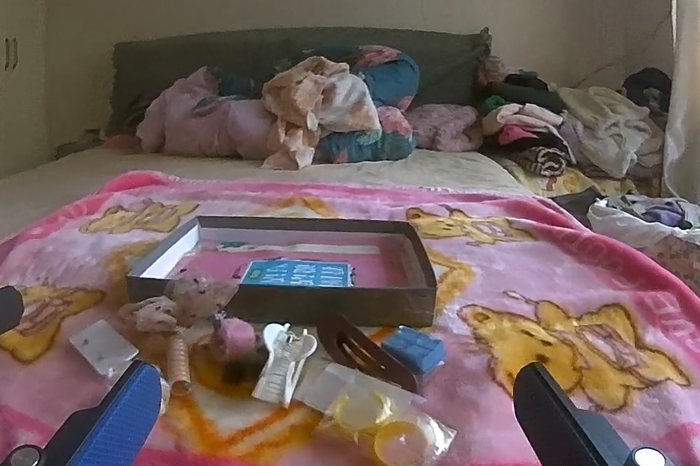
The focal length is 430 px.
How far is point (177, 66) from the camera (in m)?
2.170
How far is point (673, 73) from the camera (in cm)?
138.9
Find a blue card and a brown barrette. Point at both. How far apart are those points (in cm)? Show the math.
Blue card: pixel (296, 272), depth ≈ 49.6 cm
Brown barrette: pixel (370, 354), depth ≈ 31.6 cm
Offset in the image plane ≈ 8.8 cm
Depth offset = 49.6 − 31.6 = 18.0 cm
Total distance = √(offset in the image plane² + depth offset²) = √(8.8² + 18.0²) = 20.0 cm
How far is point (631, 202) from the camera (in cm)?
139.2
